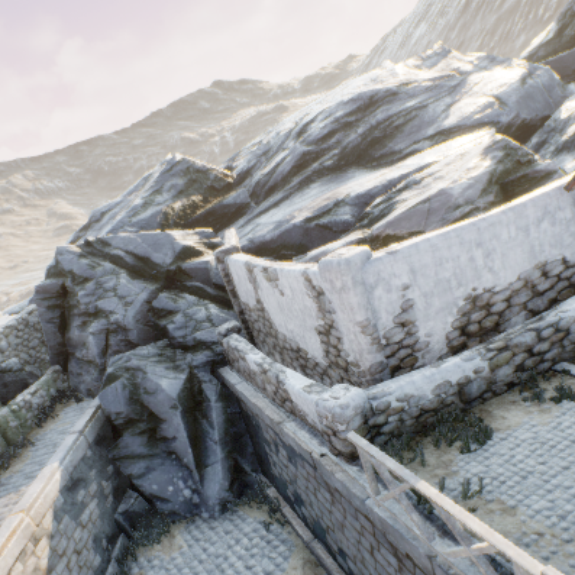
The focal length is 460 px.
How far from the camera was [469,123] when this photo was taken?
18.5m

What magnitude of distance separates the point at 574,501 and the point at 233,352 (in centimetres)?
830

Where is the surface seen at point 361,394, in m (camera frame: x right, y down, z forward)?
(1.19, 1.77, 7.46)

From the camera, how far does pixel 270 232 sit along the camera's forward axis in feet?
57.3

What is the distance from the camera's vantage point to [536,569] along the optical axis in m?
3.81

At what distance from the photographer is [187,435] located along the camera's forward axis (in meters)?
12.7

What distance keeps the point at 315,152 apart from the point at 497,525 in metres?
18.3

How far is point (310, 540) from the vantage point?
9918 mm

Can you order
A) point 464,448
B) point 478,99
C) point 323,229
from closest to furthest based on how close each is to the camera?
1. point 464,448
2. point 323,229
3. point 478,99

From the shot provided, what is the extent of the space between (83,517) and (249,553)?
4.35m

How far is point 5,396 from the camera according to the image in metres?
14.4

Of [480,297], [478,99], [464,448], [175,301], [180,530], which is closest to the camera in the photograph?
[464,448]

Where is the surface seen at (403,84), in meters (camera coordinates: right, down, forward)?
(5.24, -9.11, 22.75)

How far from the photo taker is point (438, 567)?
5.33 m

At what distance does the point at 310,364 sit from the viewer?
10216 mm

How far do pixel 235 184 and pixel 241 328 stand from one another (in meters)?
13.2

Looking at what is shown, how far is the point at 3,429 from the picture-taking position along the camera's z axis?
497 inches

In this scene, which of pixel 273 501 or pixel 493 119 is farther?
pixel 493 119

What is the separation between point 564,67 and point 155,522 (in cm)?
2575

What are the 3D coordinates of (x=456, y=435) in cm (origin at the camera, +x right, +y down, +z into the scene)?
(268, 237, 725)

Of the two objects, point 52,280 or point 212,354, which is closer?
point 212,354

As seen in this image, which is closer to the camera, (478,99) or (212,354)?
(212,354)

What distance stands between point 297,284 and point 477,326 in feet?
10.9
